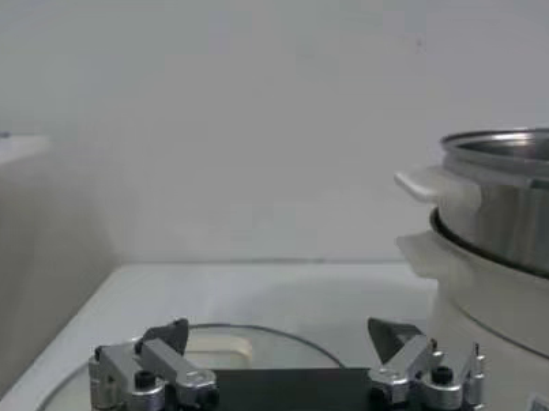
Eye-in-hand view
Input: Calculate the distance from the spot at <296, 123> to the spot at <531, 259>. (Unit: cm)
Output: Approximately 42 centimeters.
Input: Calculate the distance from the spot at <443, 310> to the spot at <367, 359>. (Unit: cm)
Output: Approximately 11 centimeters.
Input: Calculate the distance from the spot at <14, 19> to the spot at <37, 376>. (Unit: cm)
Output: Approximately 49 centimeters.
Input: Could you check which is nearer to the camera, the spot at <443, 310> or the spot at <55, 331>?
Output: The spot at <443, 310>.
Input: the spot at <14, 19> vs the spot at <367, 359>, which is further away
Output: The spot at <14, 19>.
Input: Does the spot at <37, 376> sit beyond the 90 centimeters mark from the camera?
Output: No.
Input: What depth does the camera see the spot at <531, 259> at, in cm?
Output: Approximately 29 centimeters.
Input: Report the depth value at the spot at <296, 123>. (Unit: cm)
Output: Approximately 66 centimeters.
